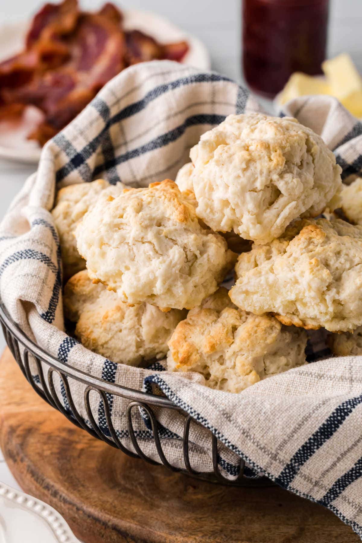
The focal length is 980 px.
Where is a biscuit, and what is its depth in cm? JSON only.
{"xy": [152, 248], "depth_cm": 44.3}
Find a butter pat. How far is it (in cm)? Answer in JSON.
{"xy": [303, 87], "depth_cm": 72.3}
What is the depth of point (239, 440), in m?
0.424
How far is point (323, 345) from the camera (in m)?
0.484
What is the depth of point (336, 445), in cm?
42.2
